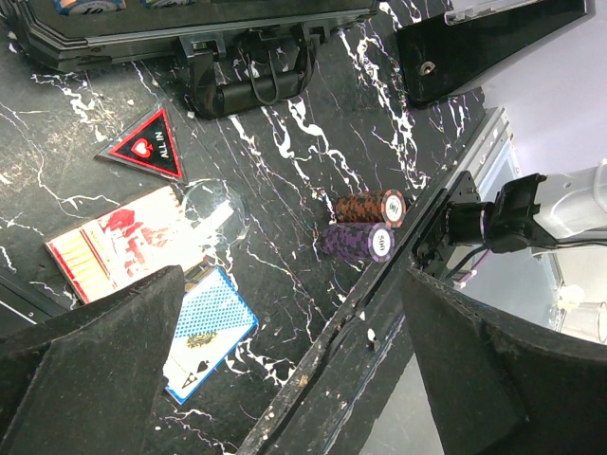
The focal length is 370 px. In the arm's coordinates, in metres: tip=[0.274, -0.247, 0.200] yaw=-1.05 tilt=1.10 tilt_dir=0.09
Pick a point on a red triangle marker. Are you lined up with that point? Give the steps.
Red triangle marker: pixel (146, 147)
Spot straight below the gripper: (145, 265)
Offset right in the image ≈ -0.007 m
Offset up in the image ≈ 0.090 m
Image right, in the arm's axes = (cos(yaw), sin(yaw)) = (cos(-1.05), sin(-1.05)) = (0.498, -0.867)
Image up, in the arm's axes = (-sin(yaw), cos(yaw)) = (0.867, 0.498)
Move = offset right × image right + offset up × image up = -0.007 × (0.498, -0.867) + 0.090 × (0.867, 0.498) = (0.075, 0.051) m
Goal = tip + move = (0.274, -0.247) + (0.075, 0.051) = (0.349, -0.196) m
Distance to move = √(0.075² + 0.051²) = 0.091 m
Lined up (within 0.02 m)? 0.091 ≥ 0.02, so no
